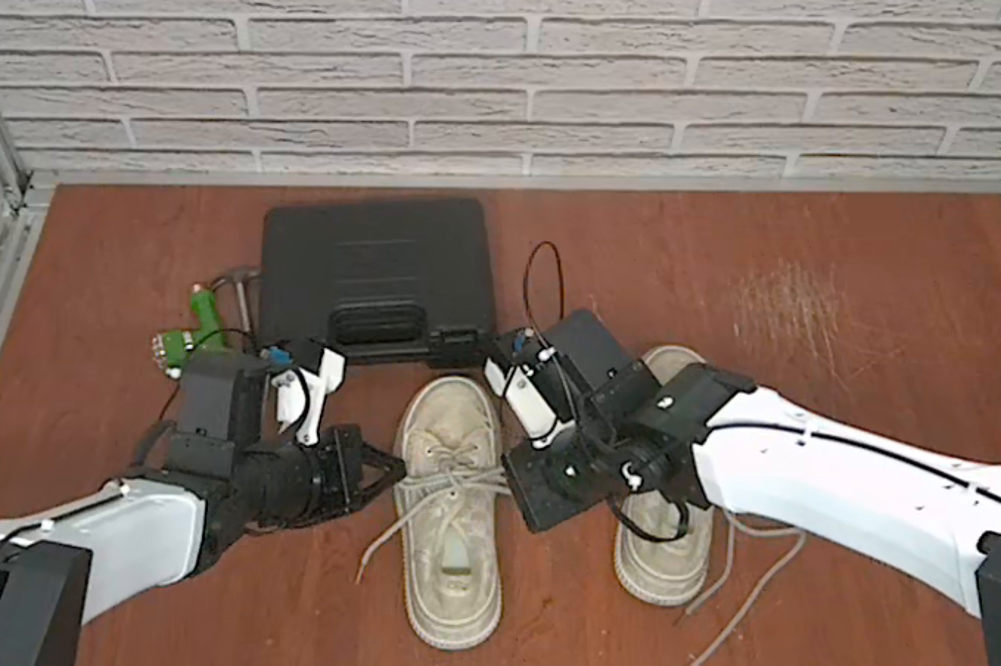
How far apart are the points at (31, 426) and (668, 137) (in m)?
0.75
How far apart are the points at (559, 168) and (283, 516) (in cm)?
59.7
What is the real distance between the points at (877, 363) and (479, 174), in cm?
48.8
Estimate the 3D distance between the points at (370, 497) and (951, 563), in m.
0.47
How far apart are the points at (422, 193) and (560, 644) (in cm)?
53.7
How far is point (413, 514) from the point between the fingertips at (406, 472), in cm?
3.8
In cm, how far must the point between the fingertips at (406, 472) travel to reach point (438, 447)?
5.2
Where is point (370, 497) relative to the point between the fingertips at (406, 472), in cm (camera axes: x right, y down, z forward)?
-2.5, 1.0, -5.8
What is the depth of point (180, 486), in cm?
68.2
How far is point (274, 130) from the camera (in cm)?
121.7
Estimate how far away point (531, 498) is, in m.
0.79
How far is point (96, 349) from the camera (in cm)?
108.3
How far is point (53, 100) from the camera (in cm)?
118.5
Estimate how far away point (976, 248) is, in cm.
118.7
